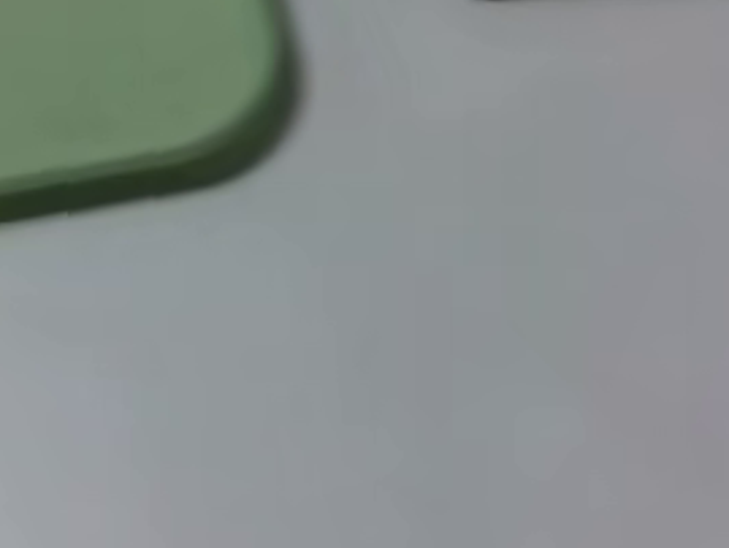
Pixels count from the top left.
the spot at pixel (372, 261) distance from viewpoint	395mm
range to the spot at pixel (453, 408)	379mm
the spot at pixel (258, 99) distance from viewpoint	412mm
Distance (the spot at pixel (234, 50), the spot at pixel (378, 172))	50mm
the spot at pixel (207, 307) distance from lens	388mm
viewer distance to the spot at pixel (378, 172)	406mm
